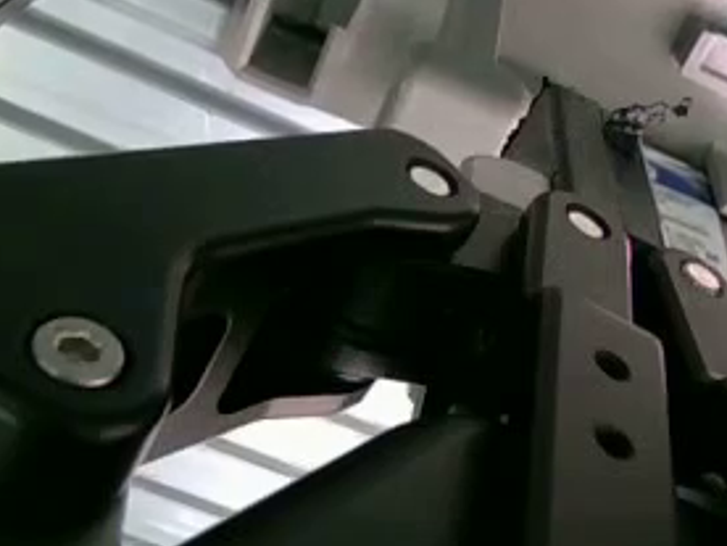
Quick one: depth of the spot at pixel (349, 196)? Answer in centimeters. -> 10.6 centimetres
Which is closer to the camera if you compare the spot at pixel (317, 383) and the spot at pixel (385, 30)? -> The spot at pixel (317, 383)
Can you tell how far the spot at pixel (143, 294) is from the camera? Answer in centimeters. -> 8.4 centimetres
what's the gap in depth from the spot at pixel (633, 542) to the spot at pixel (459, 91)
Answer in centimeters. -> 13.8 centimetres
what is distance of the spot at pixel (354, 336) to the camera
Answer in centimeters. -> 11.3 centimetres
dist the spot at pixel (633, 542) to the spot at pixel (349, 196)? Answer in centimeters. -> 4.7 centimetres
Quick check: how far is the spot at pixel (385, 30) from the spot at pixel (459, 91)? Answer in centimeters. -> 14.7 centimetres
